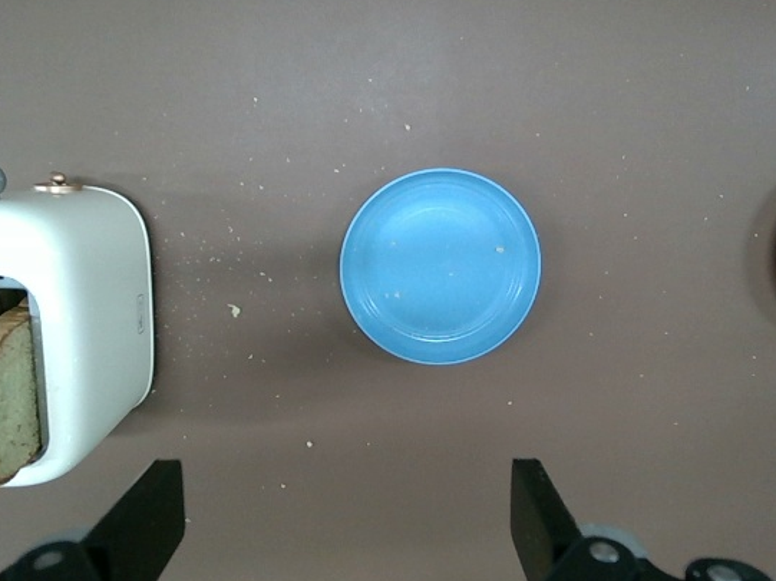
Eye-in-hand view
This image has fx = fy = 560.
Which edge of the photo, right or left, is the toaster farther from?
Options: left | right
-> right
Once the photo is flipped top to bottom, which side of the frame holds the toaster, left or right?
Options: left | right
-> left
